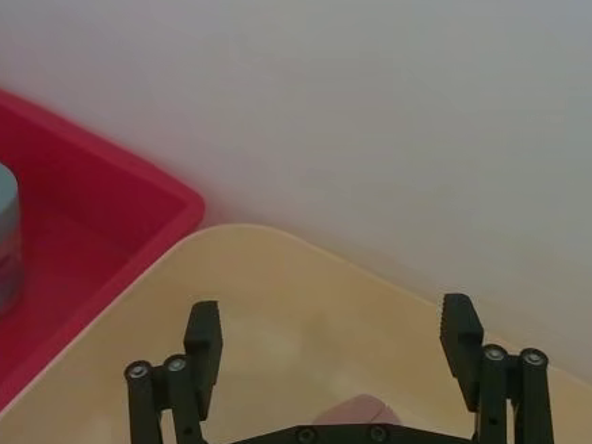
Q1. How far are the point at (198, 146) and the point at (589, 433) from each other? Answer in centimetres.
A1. The distance is about 26.2 cm.

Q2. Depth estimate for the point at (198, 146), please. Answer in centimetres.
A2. It's 32.1 cm away.

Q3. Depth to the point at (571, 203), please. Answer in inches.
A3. About 9.6 in from the camera.

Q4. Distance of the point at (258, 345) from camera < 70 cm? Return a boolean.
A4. True

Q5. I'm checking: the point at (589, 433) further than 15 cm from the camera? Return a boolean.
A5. True

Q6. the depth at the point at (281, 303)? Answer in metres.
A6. Estimated at 0.308 m.

